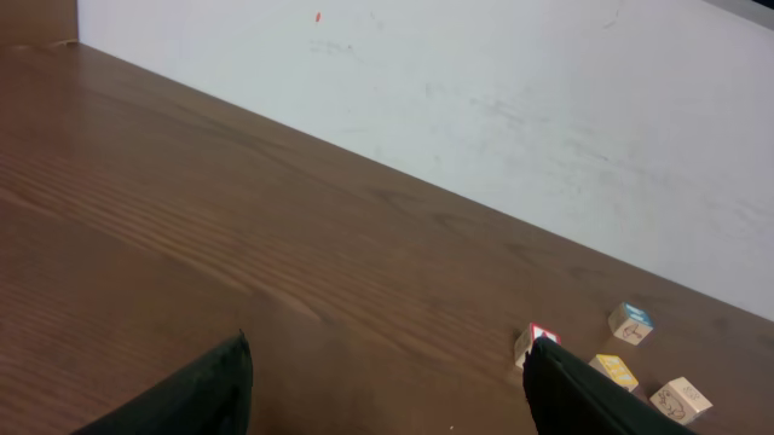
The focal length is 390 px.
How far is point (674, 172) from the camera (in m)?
0.558
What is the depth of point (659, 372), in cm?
41.8
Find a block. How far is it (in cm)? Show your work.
Location: (630, 322)
Endpoints: (616, 336), (642, 311)
Span in the image = √((642 - 616)² + (336 - 311)²) = 36 px
True span ≈ 4.0 cm
Depth = focal length · true span / span in the image = 390 · 4.0 / 36 = 43.3 cm
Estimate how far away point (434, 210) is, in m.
0.547
